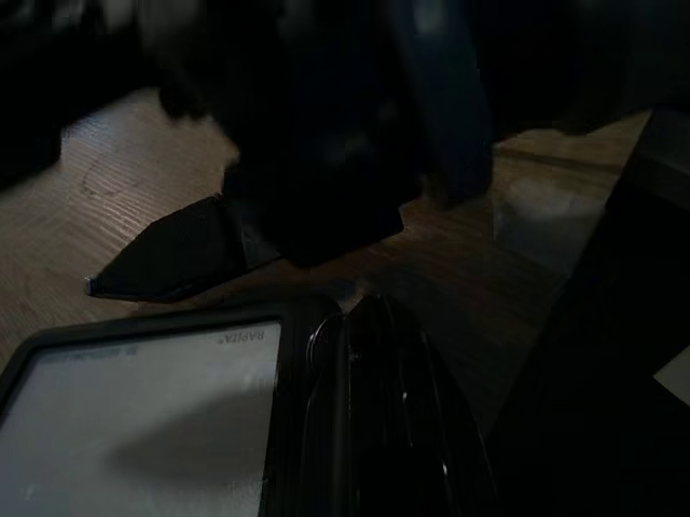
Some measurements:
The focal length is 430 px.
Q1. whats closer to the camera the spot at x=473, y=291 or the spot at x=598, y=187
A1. The spot at x=473, y=291.

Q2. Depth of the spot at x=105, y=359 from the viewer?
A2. Roughly 13.6cm.

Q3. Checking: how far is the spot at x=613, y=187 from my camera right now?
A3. Roughly 15.5cm.

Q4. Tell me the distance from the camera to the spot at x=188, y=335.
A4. Roughly 13.3cm.

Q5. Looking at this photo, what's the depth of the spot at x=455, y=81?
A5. Roughly 6.4cm.

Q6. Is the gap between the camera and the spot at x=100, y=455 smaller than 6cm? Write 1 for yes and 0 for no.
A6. 0

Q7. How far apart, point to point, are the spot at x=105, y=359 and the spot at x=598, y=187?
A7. Roughly 18.0cm.

